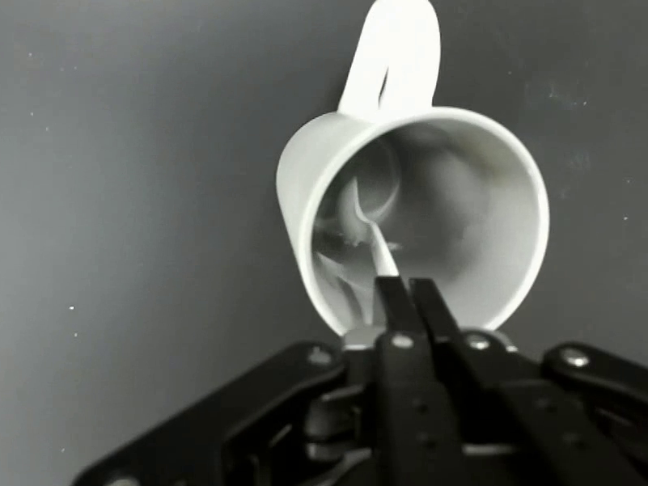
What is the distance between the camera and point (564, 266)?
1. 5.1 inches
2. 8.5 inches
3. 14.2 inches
3

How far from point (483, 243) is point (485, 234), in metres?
0.004 metres

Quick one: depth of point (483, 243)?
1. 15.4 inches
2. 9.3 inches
2

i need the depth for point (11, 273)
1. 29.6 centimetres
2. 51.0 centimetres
1

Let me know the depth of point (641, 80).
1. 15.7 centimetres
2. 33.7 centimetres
2

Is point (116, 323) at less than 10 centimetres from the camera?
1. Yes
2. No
2

